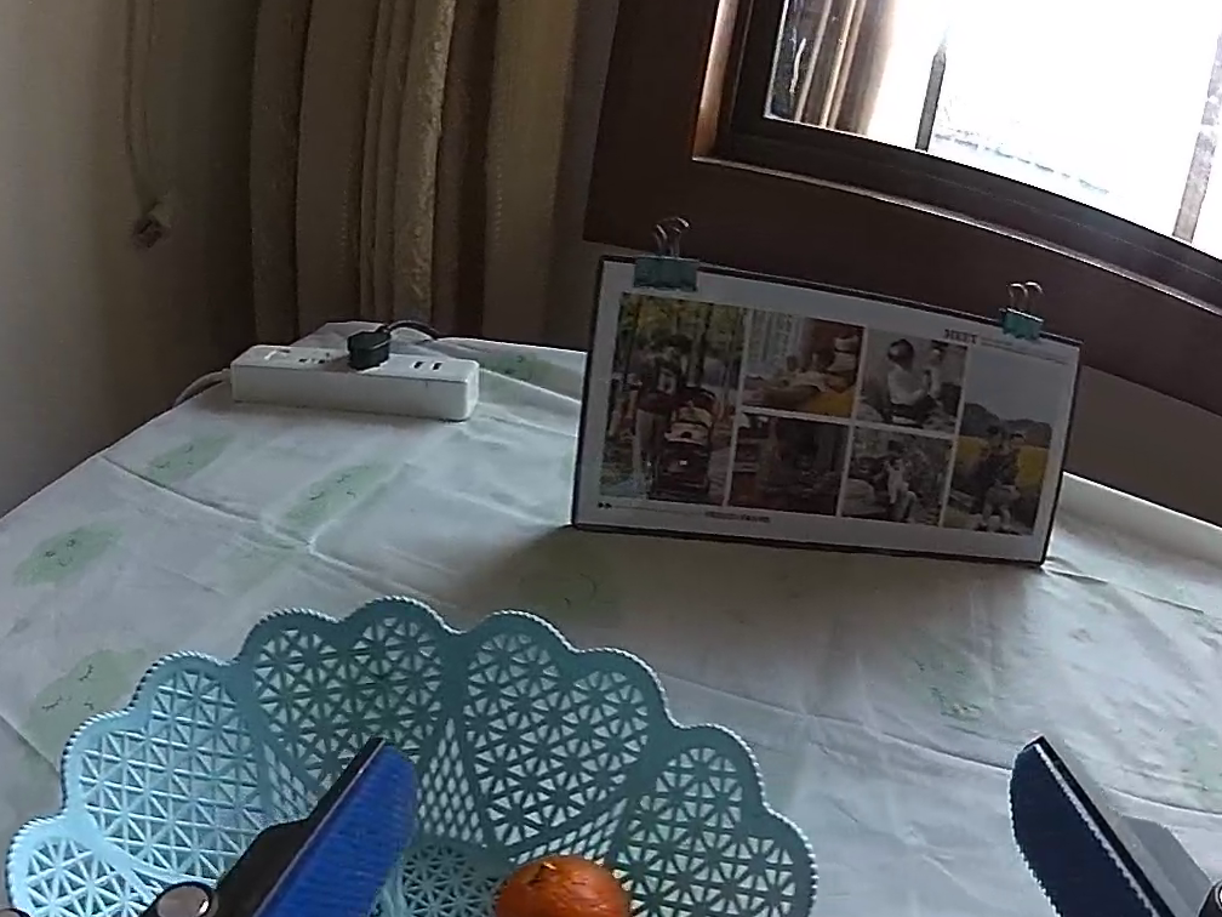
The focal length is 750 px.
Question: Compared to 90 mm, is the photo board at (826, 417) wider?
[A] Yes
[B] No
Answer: [A]

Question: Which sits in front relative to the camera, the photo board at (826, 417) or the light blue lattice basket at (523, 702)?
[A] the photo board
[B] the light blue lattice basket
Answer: [B]

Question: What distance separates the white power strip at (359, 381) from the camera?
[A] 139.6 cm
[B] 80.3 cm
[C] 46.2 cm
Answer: [C]

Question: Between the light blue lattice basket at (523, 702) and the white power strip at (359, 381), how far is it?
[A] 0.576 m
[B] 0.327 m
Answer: [B]

